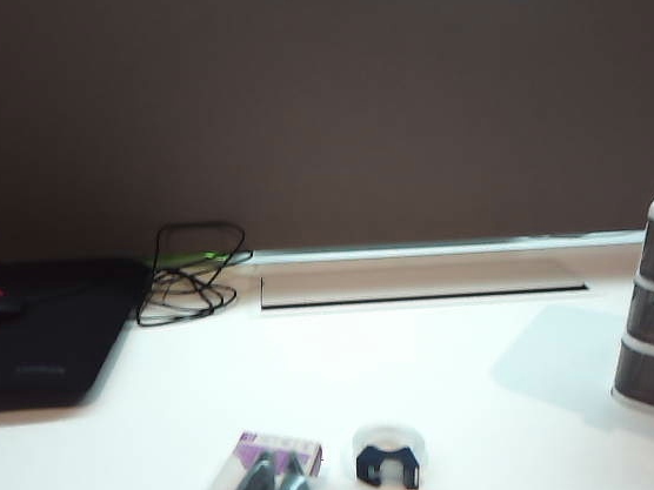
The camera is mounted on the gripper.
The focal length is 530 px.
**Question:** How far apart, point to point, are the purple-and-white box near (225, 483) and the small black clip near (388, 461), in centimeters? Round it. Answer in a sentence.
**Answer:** The estimated distance from the small black clip near (388, 461) to the purple-and-white box near (225, 483) is 10 cm.

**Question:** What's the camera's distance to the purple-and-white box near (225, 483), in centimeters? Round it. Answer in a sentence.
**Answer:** From the viewpoint of this photo, the purple-and-white box near (225, 483) is 30 cm away.

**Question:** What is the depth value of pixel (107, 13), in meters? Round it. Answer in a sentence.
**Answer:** The estimated depth of pixel (107, 13) from the camera is 0.56 m.

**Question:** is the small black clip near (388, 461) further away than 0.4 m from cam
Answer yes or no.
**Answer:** no

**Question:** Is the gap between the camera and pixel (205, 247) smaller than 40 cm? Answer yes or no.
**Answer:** no

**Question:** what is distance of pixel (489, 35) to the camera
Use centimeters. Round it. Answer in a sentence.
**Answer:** Measured from the camera, pixel (489, 35) is 60 cm away.

